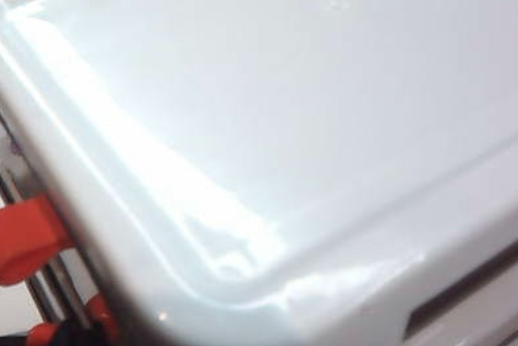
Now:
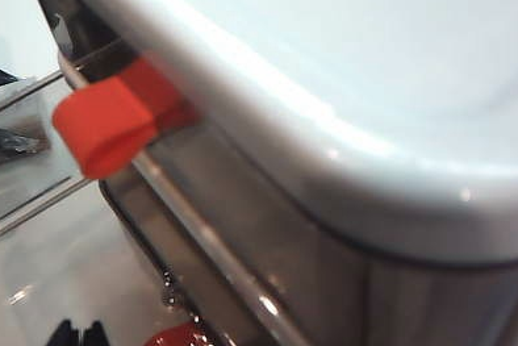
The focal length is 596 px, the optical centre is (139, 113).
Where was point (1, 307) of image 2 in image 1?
out of view
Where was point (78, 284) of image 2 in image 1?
out of view
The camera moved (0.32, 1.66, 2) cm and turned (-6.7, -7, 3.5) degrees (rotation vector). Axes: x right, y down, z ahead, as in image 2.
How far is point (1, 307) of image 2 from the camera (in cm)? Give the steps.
Same point in image 1: out of view, so can't triangulate
Estimated depth ≈ 34.4 cm
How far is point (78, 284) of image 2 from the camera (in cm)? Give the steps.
Same point in image 1: out of view, so can't triangulate
Estimated depth ≈ 34.3 cm
